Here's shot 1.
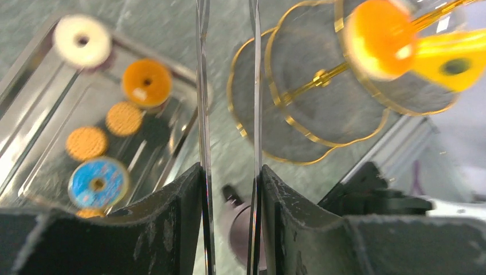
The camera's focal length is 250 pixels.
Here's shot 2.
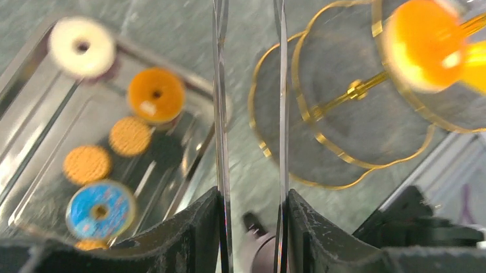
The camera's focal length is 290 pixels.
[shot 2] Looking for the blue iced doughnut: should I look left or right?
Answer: left
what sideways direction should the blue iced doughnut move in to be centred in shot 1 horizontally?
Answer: right
